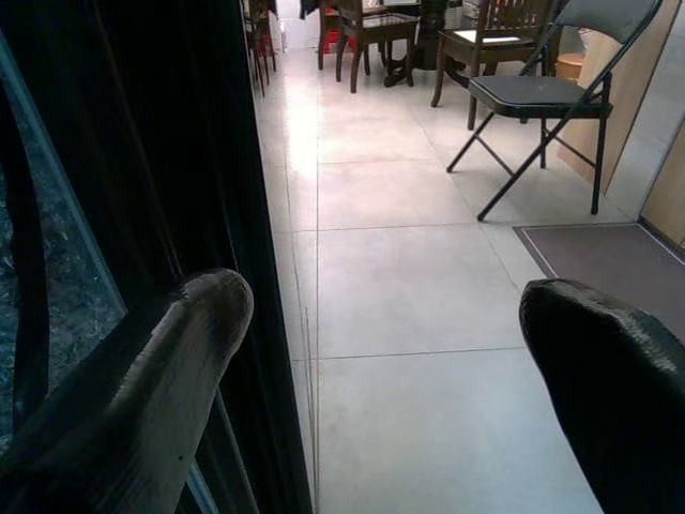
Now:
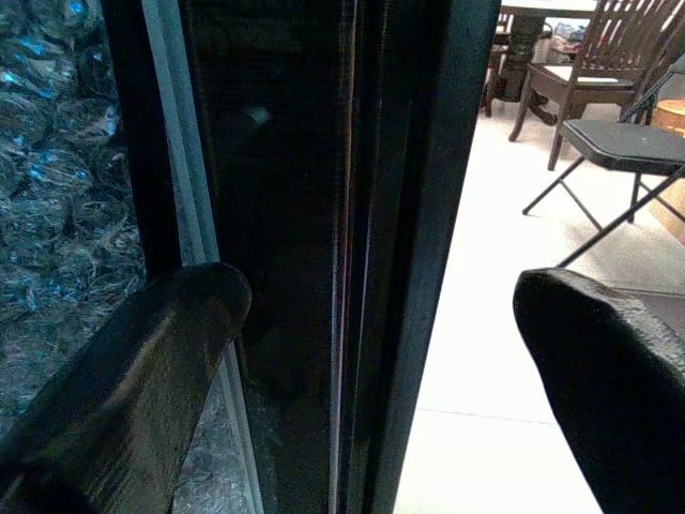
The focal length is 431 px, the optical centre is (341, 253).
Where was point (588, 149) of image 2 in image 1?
[491, 101]
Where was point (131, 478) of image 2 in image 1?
on the gripper
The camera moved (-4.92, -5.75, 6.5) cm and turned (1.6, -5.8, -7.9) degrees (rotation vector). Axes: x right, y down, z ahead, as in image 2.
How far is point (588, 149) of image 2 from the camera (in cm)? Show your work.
Match in image 1: (491, 101)
Lens distortion: small
Without the rotation = (491, 101) rotated by (-1.6, 5.8, 7.9) degrees = (560, 134)
Parallax in x = 560 - 588 = -28 px
Pixels from centre = 560 - 341 = 219 px
Depth = (focal length · move right - pixels from centre · move ahead) / parallax = (431 · (-4.92) - 219 · 6.5) / (-28) = (-2120.52 - 1423.5) / (-28) = -3544.02 / (-28) = 126.6 cm
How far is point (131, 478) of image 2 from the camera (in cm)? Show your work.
Match in image 1: it moves with the camera, so can't triangulate
Estimated depth ≈ 5.7 cm
